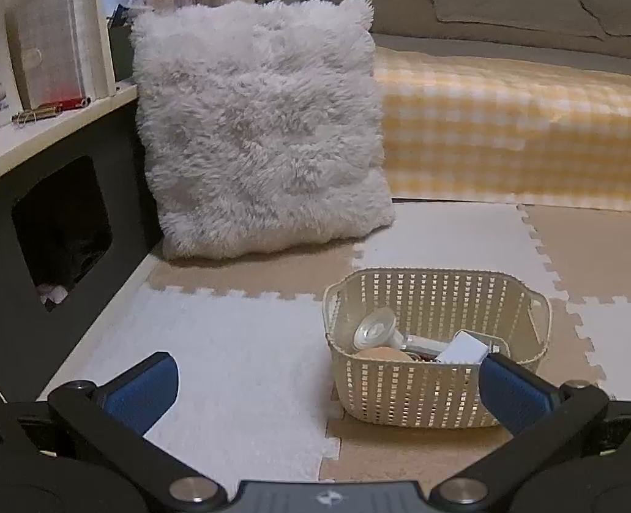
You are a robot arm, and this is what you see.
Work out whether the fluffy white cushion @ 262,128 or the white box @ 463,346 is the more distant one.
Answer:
The fluffy white cushion.
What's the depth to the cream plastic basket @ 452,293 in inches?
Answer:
18.1 inches.
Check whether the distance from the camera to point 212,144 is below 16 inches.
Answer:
No.
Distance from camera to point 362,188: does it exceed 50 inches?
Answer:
No.
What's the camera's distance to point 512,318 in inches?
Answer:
17.3 inches.
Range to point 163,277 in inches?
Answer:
25.0 inches.
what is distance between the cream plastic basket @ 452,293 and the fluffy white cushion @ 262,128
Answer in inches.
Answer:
12.7 inches.
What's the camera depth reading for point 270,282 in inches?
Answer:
24.4 inches.
